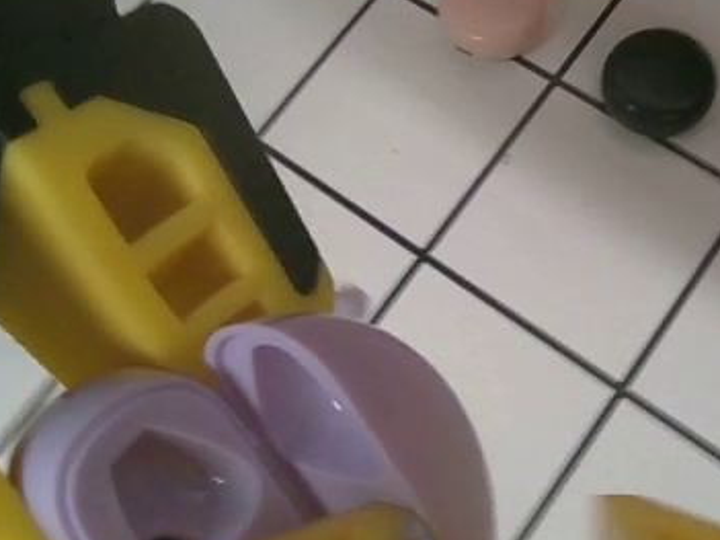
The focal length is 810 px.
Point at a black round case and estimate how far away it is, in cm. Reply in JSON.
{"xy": [659, 81], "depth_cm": 34.0}
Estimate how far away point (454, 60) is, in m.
0.38
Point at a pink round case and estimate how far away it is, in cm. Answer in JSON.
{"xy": [495, 9], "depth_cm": 36.1}
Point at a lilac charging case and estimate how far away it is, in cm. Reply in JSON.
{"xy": [134, 491], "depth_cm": 8.4}
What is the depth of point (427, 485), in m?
0.09
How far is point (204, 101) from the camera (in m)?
0.10
